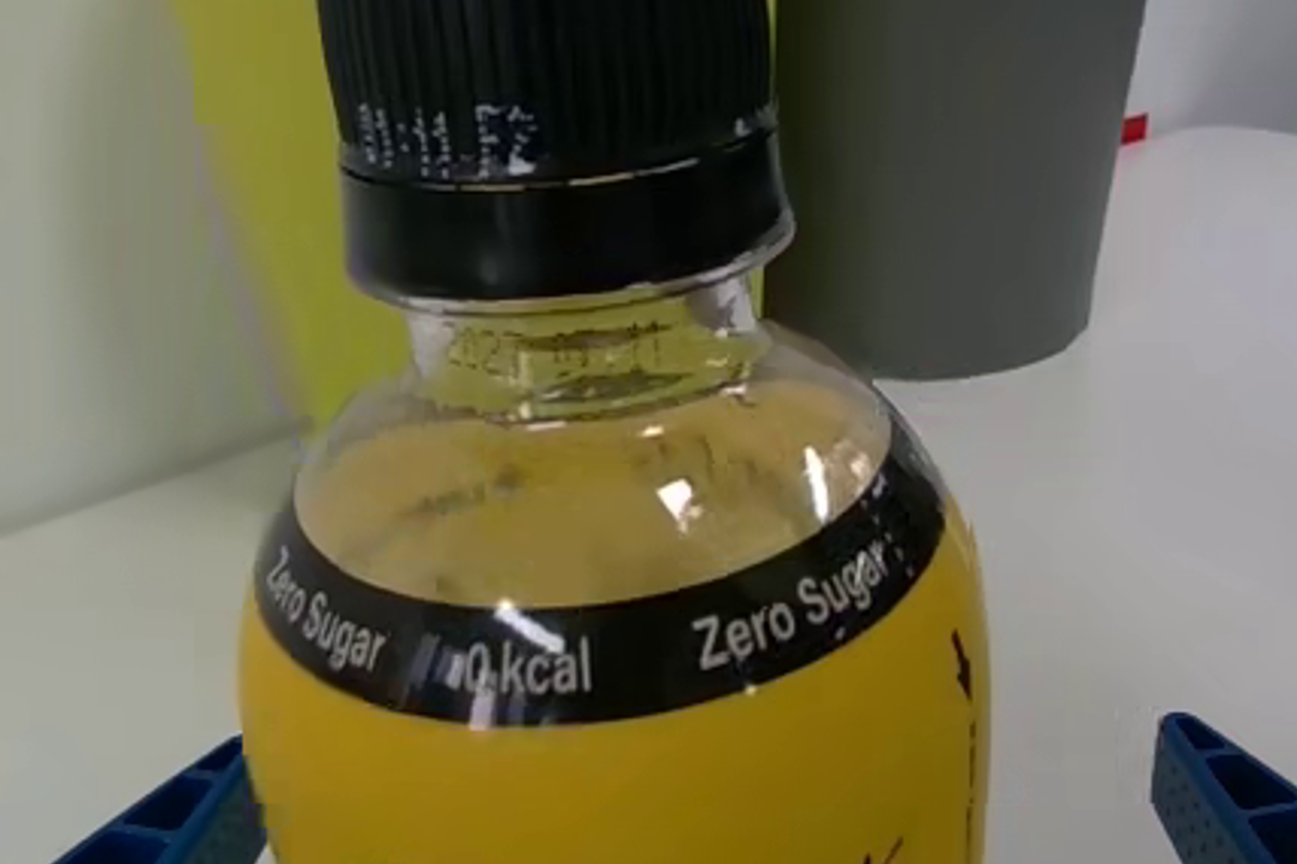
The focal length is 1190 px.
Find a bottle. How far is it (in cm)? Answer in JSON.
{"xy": [619, 750], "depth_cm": 7.5}
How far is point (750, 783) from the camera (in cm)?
7.7
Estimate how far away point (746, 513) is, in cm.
8.0
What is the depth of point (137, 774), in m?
0.309
